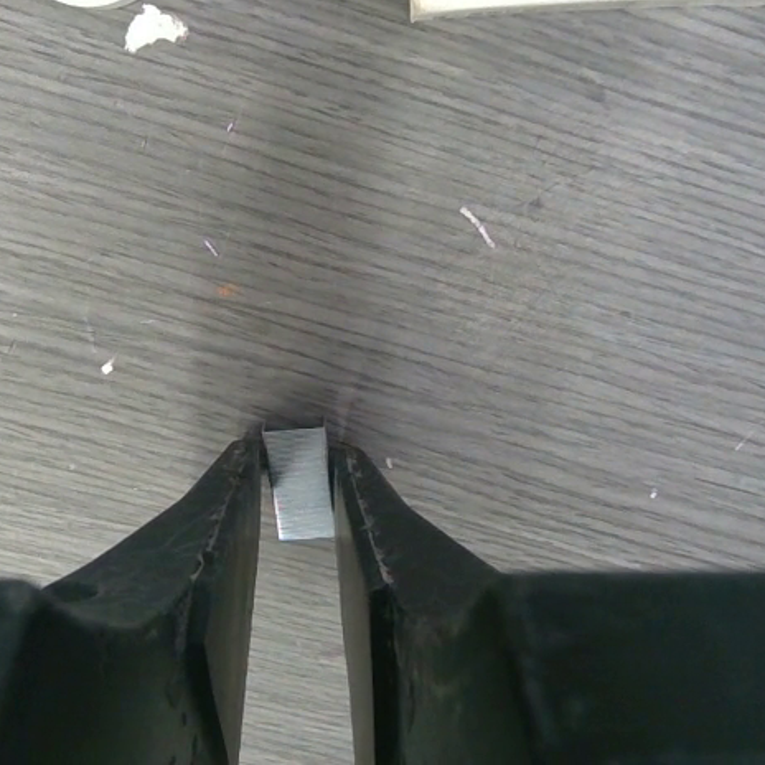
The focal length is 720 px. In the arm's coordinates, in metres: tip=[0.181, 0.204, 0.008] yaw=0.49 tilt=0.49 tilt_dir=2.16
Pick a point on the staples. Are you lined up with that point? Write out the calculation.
Staples: at (295, 498)
Going straight down, the gripper lands at: (295, 464)
Gap right in the image ≈ 0.000 m
Gap up in the image ≈ -0.007 m
Image right, in the arm's axes = (cos(yaw), sin(yaw)) = (cos(0.49), sin(0.49)) = (0.882, 0.471)
Image up, in the arm's axes = (-sin(yaw), cos(yaw)) = (-0.471, 0.882)
Move = gap right * image right + gap up * image up = 0.000 * (0.882, 0.471) + (-0.007) * (-0.471, 0.882) = (0.003, -0.006) m
New position = tip + move = (0.181, 0.204) + (0.003, -0.006) = (0.184, 0.198) m
Distance to move = sqrt(0.003^2 + (-0.006)^2) = 0.007 m
Lined up (within 0.02 m)? 0.007 < 0.02, so yes
